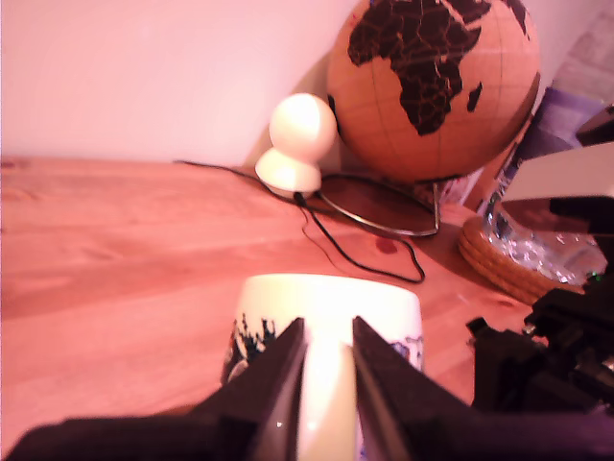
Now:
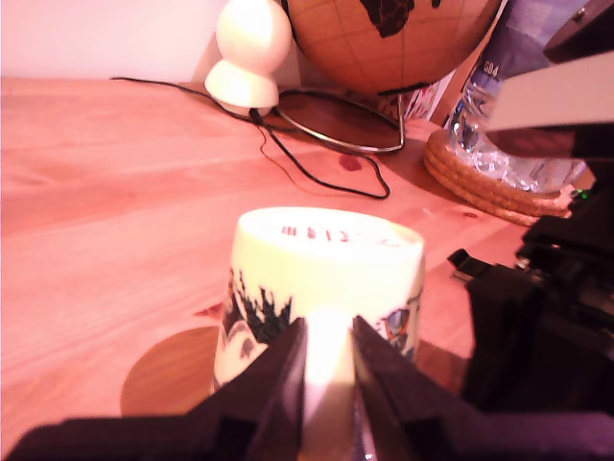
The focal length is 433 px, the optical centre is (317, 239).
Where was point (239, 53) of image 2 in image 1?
[288, 143]
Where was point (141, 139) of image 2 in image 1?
[197, 219]
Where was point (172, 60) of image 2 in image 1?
[228, 147]
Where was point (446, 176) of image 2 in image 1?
[481, 263]
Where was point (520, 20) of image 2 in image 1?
[551, 124]
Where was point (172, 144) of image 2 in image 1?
[224, 224]
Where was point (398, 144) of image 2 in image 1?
[433, 228]
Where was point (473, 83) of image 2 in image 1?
[506, 177]
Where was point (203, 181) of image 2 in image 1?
[250, 259]
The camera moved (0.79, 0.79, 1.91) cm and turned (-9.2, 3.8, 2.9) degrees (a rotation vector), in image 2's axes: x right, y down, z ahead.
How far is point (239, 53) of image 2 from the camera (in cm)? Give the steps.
In image 1: (288, 143)
Lens distortion: small
Without the rotation = (288, 143) rotated by (9.2, -3.8, -2.9) degrees = (250, 68)
Disparity in y = 68 - 53 = 15 px
Pixels from centre = 68 - 239 = -171 px
Depth = (focal length * move down - pixels from centre * move ahead) / disparity = (433 * 0.79 - (-171) * 1.91) / 15 = (342.07 - (-326.61)) / 15 = 668.68 / 15 = 44.6 cm
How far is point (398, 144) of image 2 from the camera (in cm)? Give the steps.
In image 1: (433, 228)
Lens distortion: small
Without the rotation = (433, 228) rotated by (9.2, -3.8, -2.9) degrees = (402, 153)
Disparity in y = 153 - 144 = 9 px, too small to triangulate
Depth: about 55.5 cm
